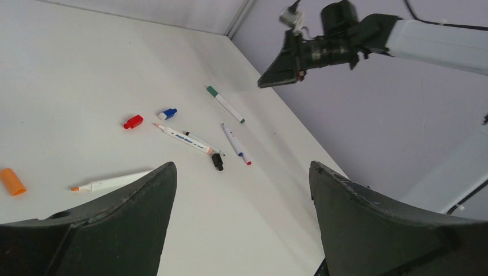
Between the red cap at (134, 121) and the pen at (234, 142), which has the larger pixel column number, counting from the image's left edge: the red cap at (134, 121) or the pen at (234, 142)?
the pen
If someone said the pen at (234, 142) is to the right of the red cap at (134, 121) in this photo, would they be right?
yes
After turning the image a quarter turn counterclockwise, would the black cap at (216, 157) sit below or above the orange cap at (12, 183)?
above
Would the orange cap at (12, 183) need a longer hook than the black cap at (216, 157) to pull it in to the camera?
no
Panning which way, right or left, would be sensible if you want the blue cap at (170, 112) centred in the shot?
left
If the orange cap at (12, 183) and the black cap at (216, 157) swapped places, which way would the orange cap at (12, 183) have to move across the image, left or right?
right
